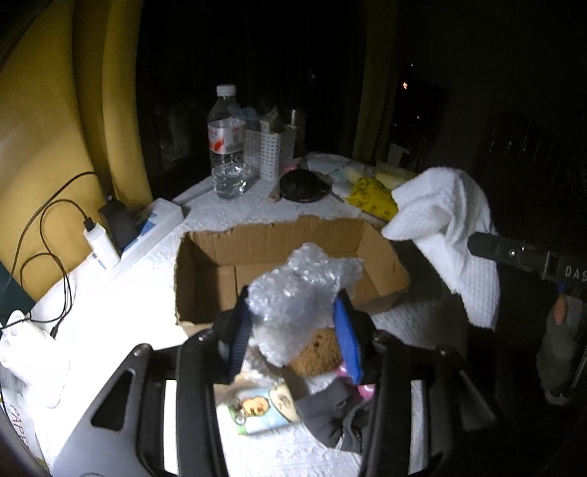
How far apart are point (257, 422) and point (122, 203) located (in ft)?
1.061

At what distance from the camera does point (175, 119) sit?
0.490 m

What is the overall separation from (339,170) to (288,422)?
0.498 m

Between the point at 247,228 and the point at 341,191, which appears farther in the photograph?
the point at 341,191

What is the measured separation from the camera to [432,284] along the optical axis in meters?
0.327

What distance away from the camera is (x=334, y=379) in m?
0.206

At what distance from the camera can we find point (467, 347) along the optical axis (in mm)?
236

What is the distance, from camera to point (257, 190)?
0.475m

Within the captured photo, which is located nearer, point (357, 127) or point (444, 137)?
point (357, 127)

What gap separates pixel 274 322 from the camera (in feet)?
0.316

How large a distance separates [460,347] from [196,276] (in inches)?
16.00

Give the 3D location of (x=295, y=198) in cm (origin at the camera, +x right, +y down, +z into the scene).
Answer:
(0.8, -7.3, 42.7)

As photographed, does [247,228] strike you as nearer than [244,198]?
Yes

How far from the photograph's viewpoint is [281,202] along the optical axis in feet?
1.478

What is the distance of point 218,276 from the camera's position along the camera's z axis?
29.4 centimetres

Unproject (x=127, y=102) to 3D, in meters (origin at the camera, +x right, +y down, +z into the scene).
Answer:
(-0.221, -0.181, 0.200)

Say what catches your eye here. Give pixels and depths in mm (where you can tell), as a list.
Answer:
- white perforated basket (269,150): 461 mm
- open cardboard box (206,282): 284 mm
- cartoon-printed packet (262,407): 164 mm
- dark round pouch (302,185): 428 mm
- brown plush (317,352): 210 mm
- water bottle (226,146)

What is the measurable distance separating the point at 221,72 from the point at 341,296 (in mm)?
559
